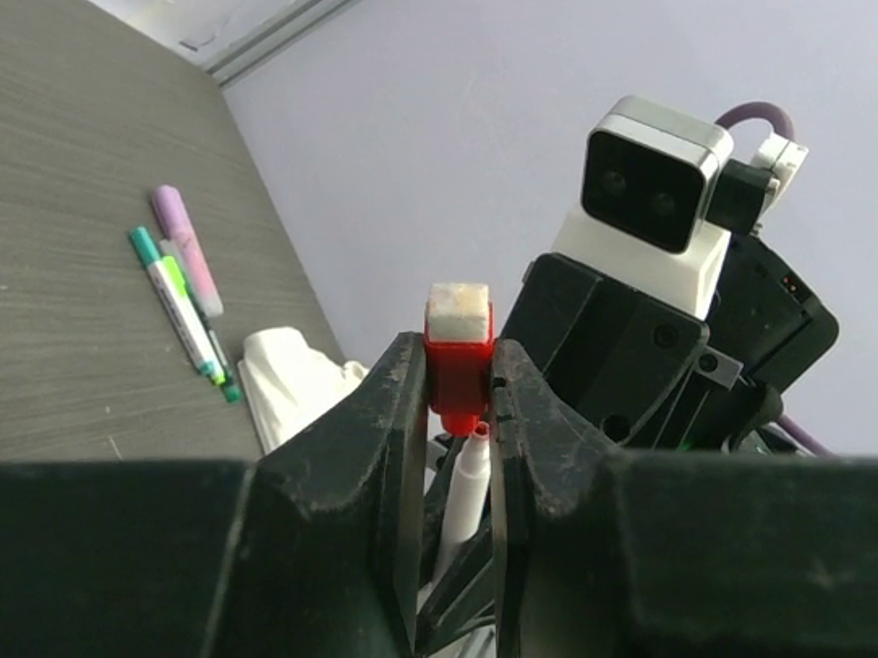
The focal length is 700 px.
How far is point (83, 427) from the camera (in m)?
0.39
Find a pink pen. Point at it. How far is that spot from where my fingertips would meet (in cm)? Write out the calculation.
Where the fingertips would meet: at (454, 357), depth ≈ 14.9 cm
Pink pen: at (167, 205), depth ≈ 57.2 cm
Forward = object depth - fingertip depth = 57.2 - 14.9 = 42.3 cm
Right of the fingertips ≈ -24.2 cm
Down from the fingertips ≈ -7.4 cm
Total distance = √(forward² + right² + down²) = √(42.3² + (-24.2)² + (-7.4)²) = 49.3 cm
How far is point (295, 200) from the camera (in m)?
0.85
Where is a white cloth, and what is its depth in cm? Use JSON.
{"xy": [297, 383], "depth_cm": 57.8}
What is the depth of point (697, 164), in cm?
21.2
